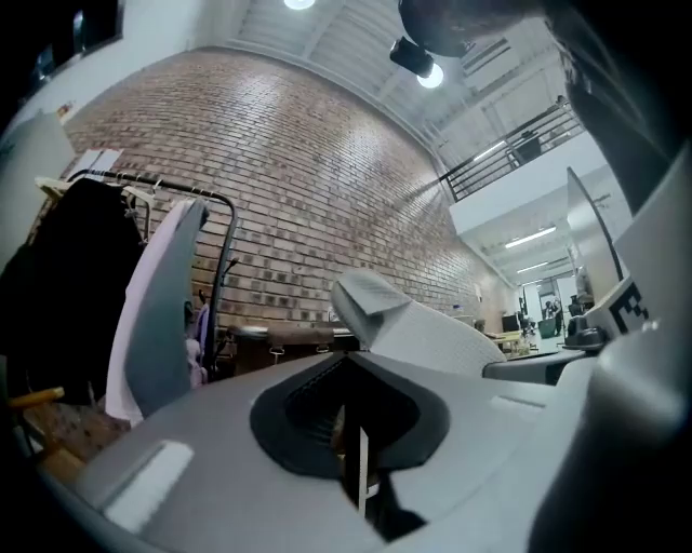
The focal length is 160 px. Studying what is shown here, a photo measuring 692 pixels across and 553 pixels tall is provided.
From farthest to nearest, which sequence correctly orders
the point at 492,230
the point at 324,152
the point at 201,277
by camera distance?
the point at 492,230, the point at 324,152, the point at 201,277

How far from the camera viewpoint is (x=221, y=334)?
1.899ft

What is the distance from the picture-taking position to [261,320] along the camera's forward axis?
2.257 feet

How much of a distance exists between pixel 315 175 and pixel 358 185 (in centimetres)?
42.4

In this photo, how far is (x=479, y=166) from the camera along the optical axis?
9.508ft

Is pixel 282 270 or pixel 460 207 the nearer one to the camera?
pixel 282 270

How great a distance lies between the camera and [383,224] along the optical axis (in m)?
1.38

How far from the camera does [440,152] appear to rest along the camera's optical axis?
140.68 inches

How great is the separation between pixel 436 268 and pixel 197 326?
1993 mm

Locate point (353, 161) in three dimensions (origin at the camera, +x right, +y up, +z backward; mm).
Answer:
(72, 1125, -1426)

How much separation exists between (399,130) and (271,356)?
4.49 meters

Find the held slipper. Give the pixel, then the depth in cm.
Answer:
[421,328], 19.2 cm

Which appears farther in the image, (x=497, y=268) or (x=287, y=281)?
(x=497, y=268)

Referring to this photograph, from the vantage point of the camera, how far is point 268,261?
30.63 inches

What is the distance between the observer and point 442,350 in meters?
0.17

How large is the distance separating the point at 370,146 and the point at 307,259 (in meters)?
1.85

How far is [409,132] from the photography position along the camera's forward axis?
317.1 cm

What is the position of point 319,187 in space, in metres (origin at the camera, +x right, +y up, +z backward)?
(-0.191, 0.636, -1.094)
